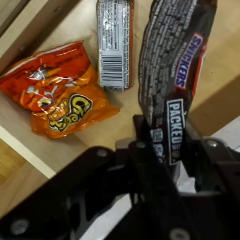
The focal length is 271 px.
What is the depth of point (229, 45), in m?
0.314
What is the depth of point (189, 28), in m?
0.113
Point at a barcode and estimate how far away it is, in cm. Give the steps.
Location: (112, 68)
Opposite edges: (111, 55), (111, 80)
Span in pixels = 80 − 55 = 25 px
Physical span ≈ 3.0 cm
Distance from the camera = focal length × physical span / span in pixels = 271 × 3.0 / 25 = 32.5 cm
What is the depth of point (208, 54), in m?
0.322
